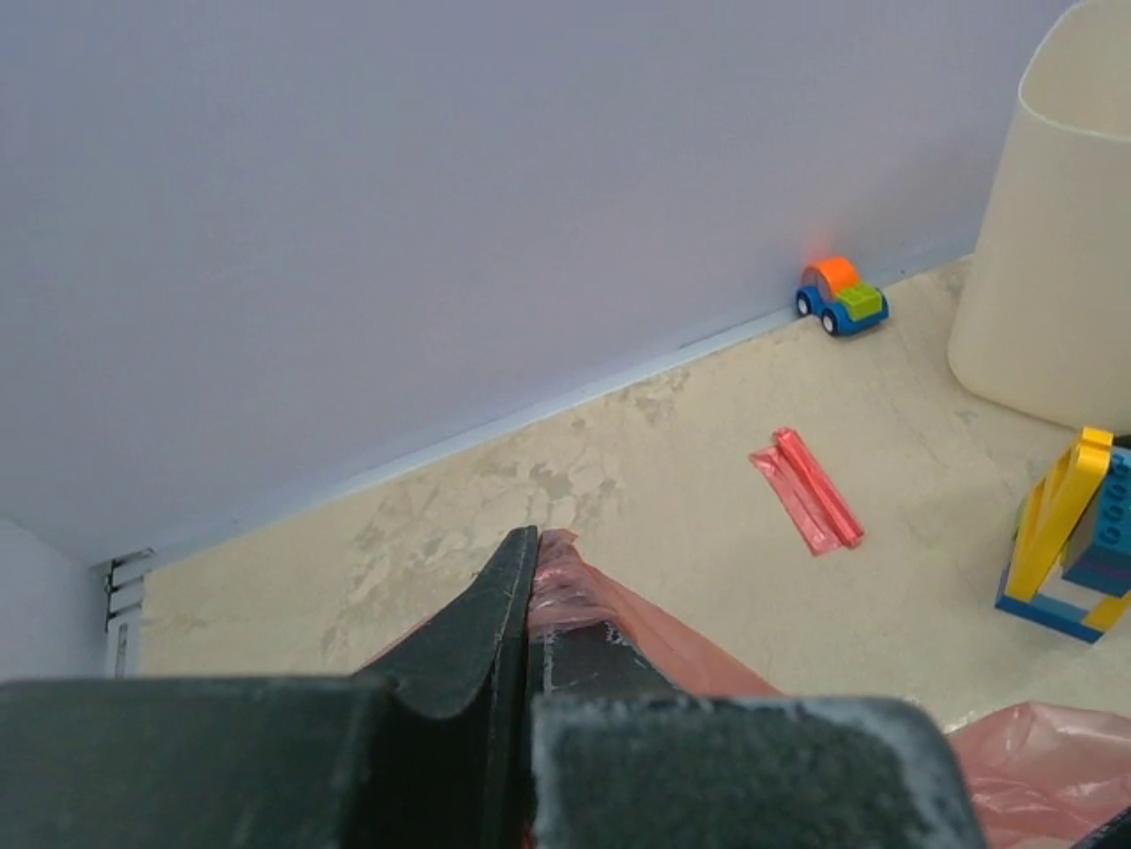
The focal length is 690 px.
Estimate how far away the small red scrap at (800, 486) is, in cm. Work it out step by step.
Physical span ≈ 10.8 cm
Edge pixels: (773, 445), (841, 545)
Apparent span = sqrt((841 - 773)^2 + (545 - 445)^2) = 121 px
Depth = focal length * physical span / apparent span = 690 * 10.8 / 121 = 61.6 cm
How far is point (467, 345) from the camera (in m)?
0.651
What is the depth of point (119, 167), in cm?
45.2
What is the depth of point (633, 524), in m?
0.605
